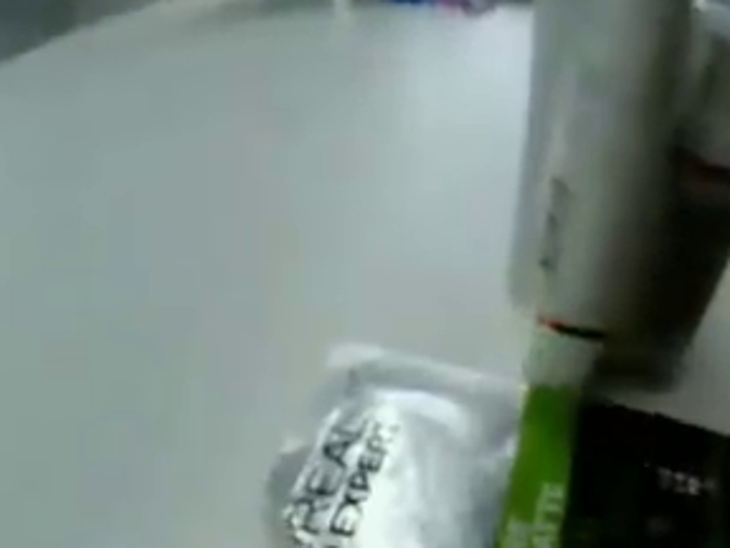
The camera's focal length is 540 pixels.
Query: Measured from the camera, is the point at (546, 498) farther than the tall white tube at (609, 59)? Write 1 for yes and 0 for no.
Result: 1
Query: From where this photo was taken, how far away is the point at (51, 300)?
Result: ~0.212 metres.
Query: Not the pixel distance, the real one: how far is the tall white tube at (609, 59) from the point at (442, 351)?
Result: ~0.113 metres.
Query: Which is nearer to the camera, would you say: the point at (508, 452) or the point at (31, 348)?
Result: The point at (508, 452).
Query: How far from the camera would you say the point at (366, 478) is?
Result: ~0.142 metres.
Query: How far is the point at (366, 478) from the point at (51, 300)?
Result: ~0.164 metres.
Query: Give me the range from the camera to the point at (442, 351).
Result: ~0.183 metres.
